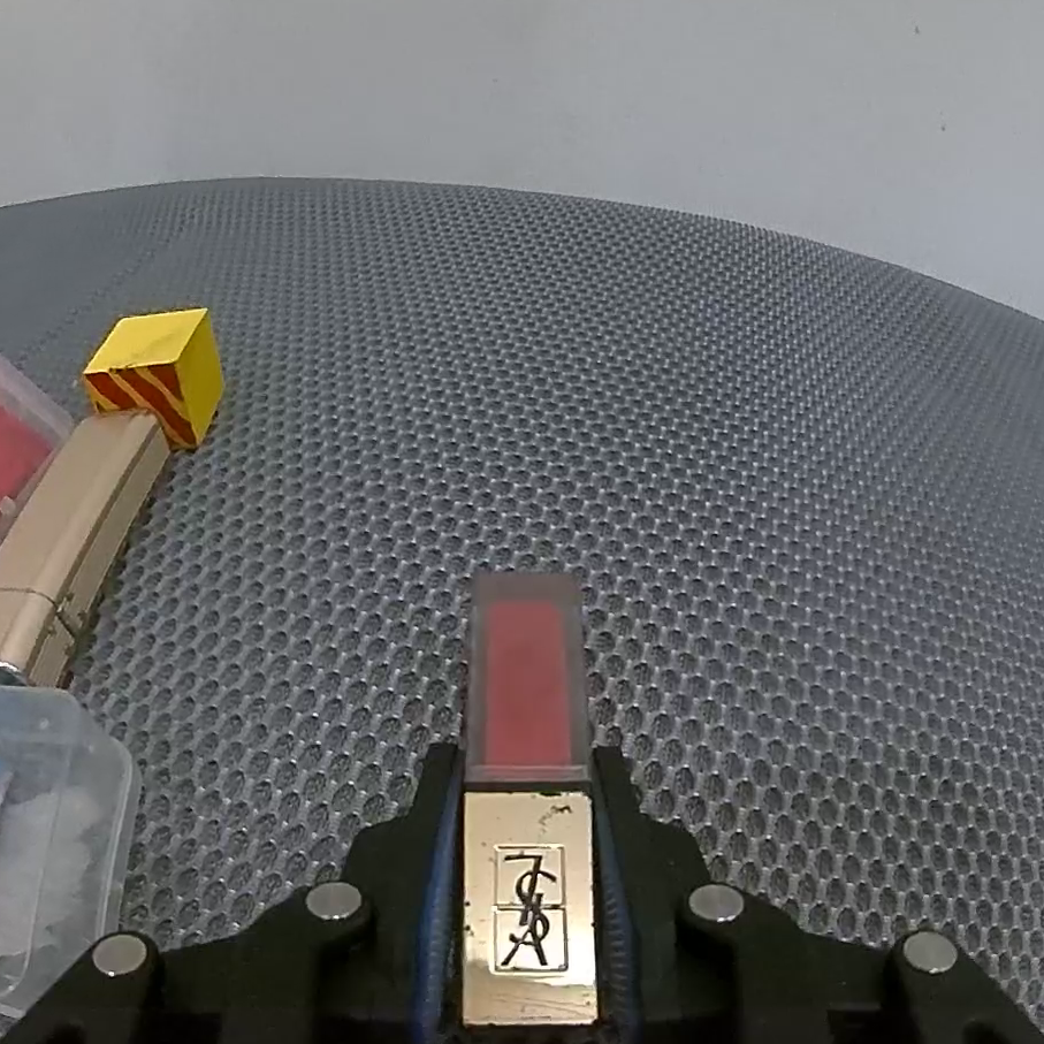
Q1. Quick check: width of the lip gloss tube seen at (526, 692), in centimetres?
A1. 2.0 centimetres

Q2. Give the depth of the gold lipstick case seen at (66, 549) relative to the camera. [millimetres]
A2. 141 millimetres

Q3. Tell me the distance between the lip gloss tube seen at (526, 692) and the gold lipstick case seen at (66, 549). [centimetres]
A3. 11.2 centimetres

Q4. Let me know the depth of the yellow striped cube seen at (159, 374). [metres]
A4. 0.167 metres

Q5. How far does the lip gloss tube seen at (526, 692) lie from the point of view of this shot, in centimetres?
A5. 12.2 centimetres

